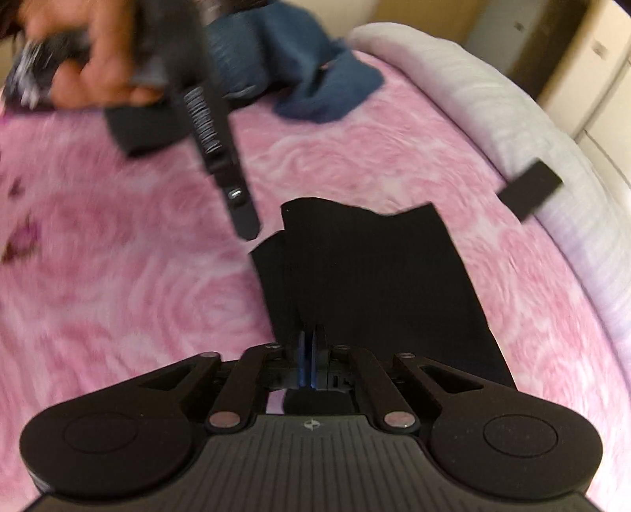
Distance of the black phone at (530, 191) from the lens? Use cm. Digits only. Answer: 43.2
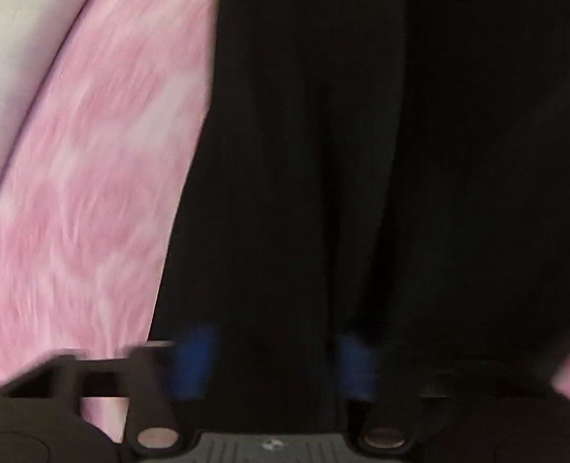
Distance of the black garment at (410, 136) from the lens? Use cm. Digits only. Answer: 17.3
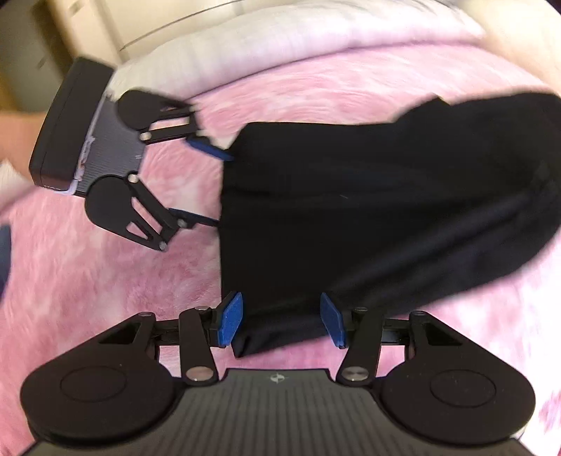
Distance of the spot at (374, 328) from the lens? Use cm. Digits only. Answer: 7.6
